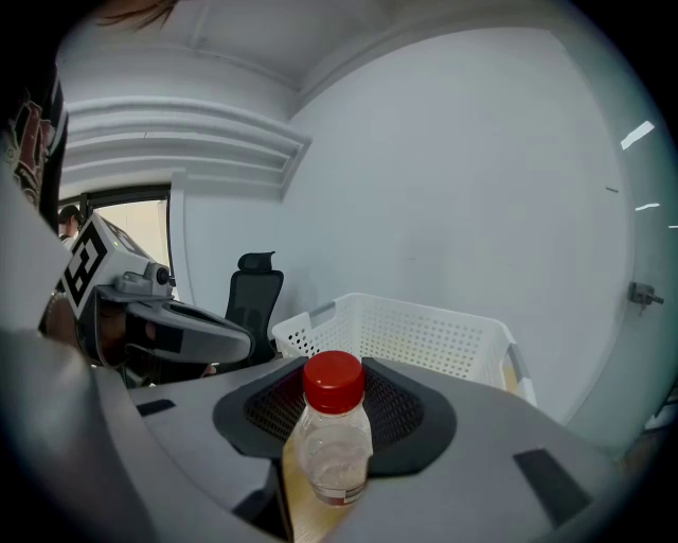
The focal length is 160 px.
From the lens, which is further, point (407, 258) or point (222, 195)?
point (222, 195)

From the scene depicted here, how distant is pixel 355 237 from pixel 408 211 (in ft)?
1.187

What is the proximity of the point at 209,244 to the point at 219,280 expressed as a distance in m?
0.318

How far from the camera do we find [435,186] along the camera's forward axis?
2.098 ft

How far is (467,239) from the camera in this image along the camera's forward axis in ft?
1.961

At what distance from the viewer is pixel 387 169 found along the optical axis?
0.775m

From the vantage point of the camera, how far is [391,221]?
827 millimetres

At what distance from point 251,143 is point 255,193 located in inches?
17.59

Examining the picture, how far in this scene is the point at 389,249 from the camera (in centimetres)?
86.5

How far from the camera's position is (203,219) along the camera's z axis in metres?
1.036

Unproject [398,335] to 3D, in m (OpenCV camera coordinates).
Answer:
(0.146, 0.142, 0.358)

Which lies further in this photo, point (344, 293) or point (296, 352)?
point (344, 293)

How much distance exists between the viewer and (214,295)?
46.31 inches

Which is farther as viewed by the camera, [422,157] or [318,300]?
[318,300]

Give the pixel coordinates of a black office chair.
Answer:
[254,302]

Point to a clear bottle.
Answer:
(334,440)

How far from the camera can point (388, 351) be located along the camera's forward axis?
381 mm

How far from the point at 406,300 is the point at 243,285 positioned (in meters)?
1.131

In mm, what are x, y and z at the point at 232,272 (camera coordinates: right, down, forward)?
(-937, -40, 1273)

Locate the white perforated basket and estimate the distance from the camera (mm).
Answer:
(425, 334), 318 mm
